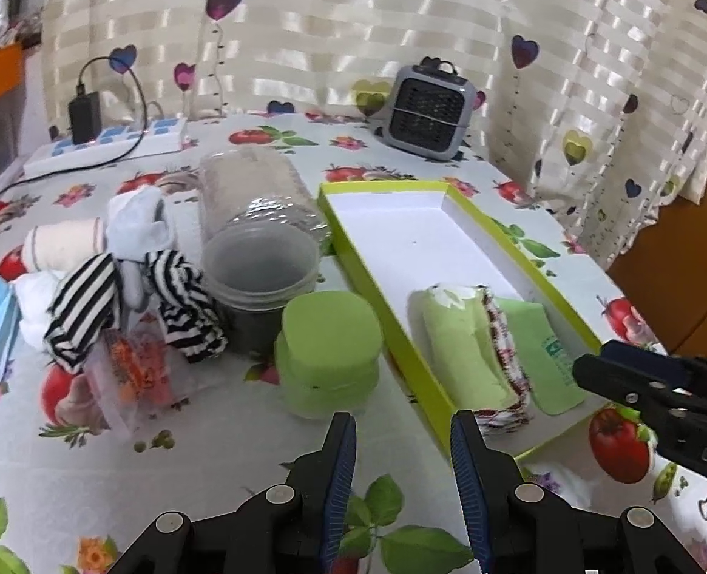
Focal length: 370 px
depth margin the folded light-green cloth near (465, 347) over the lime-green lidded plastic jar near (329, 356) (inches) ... 1.9
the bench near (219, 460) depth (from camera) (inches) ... 7.0
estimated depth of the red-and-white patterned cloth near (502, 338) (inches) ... 8.7
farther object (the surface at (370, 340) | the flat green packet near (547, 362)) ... flat green packet near (547, 362)
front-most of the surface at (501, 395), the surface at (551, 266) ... surface at (501, 395)
